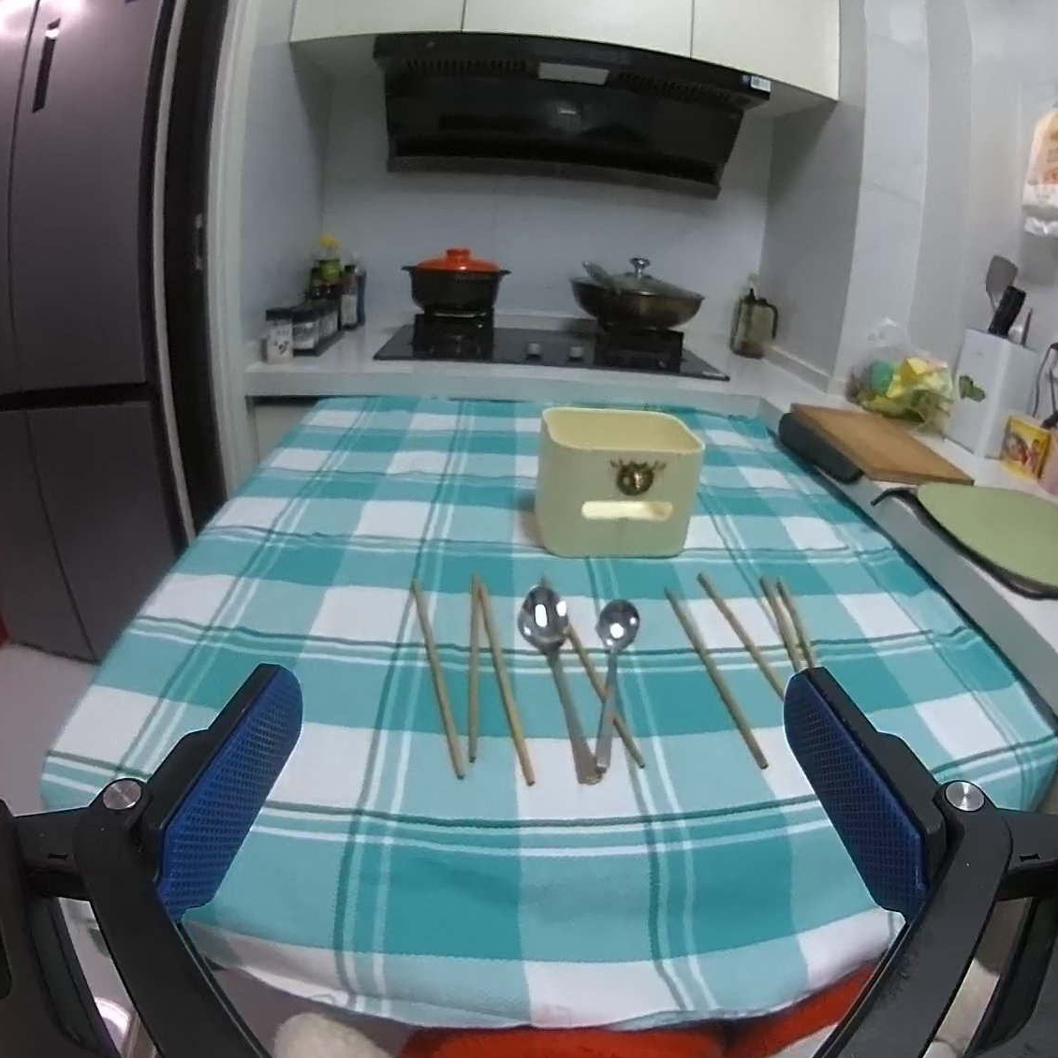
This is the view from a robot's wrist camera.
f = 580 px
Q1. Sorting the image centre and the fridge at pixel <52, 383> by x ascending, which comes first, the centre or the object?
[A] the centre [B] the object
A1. B

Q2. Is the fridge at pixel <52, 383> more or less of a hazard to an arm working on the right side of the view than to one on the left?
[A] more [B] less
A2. B

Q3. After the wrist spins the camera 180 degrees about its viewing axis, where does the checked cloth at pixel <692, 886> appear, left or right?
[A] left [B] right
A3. A

